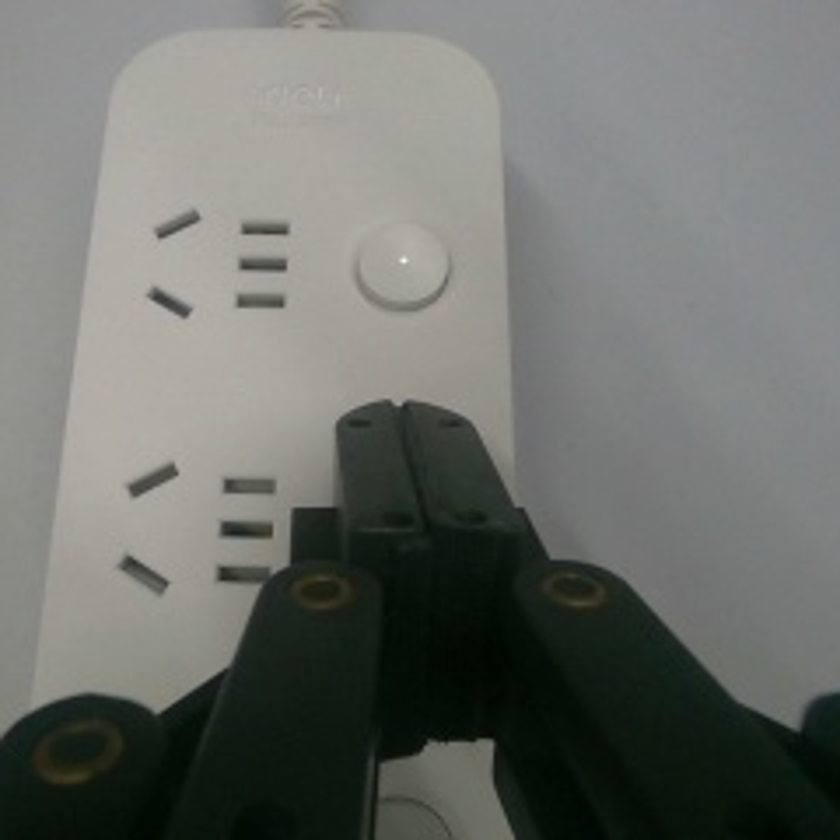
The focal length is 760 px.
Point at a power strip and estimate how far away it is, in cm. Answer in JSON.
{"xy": [295, 288], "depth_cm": 12.1}
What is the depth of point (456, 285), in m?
0.120
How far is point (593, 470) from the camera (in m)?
0.144
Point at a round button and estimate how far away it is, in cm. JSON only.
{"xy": [404, 253], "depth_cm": 12.1}
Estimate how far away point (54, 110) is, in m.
0.169
